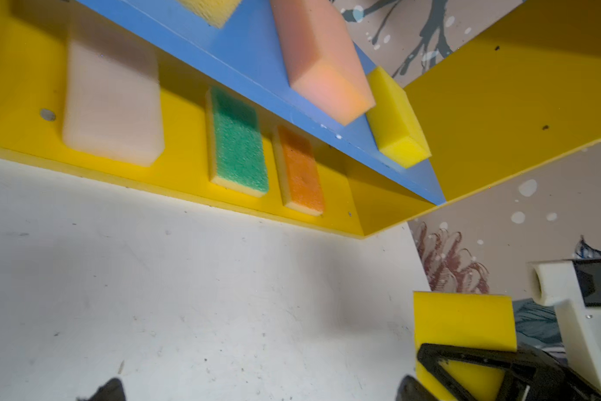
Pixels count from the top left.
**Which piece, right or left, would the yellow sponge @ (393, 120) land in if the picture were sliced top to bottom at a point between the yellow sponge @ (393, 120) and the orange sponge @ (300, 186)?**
Right.

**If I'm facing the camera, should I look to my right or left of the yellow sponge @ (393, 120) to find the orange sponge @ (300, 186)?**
Right.

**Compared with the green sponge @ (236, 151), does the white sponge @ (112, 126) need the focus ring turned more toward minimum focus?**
Yes.

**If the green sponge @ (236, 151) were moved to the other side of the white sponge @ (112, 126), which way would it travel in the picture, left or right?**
Left.

